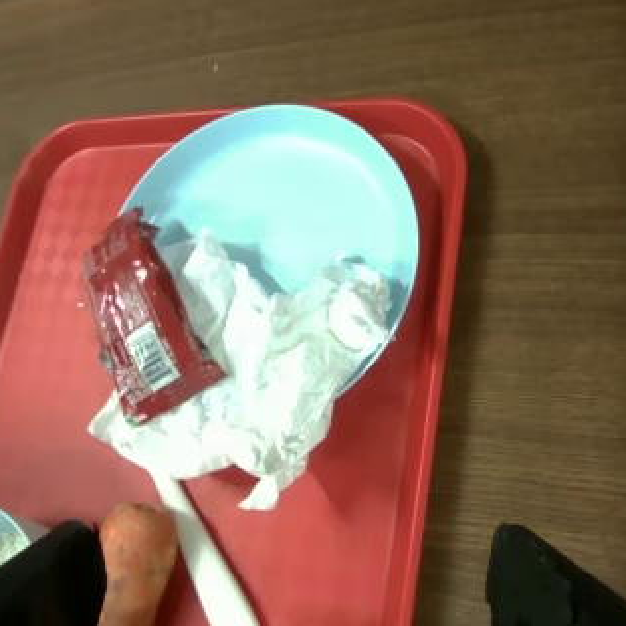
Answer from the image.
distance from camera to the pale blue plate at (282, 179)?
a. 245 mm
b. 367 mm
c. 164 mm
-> b.
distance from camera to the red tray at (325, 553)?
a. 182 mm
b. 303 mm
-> b.
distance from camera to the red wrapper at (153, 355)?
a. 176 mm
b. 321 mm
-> b.
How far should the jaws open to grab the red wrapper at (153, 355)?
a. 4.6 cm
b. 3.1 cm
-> a.
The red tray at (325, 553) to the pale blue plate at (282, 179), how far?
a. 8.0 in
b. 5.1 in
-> a.
